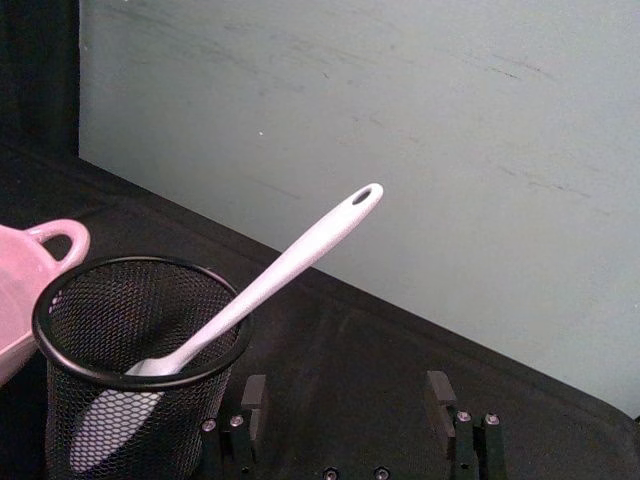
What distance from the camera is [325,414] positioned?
28.8 cm

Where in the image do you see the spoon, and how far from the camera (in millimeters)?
(291,264), 181 millimeters

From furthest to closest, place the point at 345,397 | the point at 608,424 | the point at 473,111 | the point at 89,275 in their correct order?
the point at 473,111 > the point at 608,424 > the point at 345,397 > the point at 89,275

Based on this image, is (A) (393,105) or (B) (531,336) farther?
(B) (531,336)

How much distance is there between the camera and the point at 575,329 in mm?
695

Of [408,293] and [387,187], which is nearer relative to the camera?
[387,187]

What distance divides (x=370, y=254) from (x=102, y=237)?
49.2cm

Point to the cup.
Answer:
(131, 371)

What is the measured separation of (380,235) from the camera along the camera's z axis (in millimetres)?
740

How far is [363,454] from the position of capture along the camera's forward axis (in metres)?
0.273

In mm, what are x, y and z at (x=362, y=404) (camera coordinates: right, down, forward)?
(33, 127, 305)

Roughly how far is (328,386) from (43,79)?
82.8 centimetres

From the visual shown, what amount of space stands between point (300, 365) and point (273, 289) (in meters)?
0.155

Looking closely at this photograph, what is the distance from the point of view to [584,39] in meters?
0.543

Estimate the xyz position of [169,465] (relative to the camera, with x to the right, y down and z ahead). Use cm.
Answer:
(-7.1, 10.7, 18.5)

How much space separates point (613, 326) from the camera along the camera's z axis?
673 mm

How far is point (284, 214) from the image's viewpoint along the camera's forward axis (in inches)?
30.92

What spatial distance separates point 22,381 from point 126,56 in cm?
71.0

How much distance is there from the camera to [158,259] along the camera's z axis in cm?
21.0
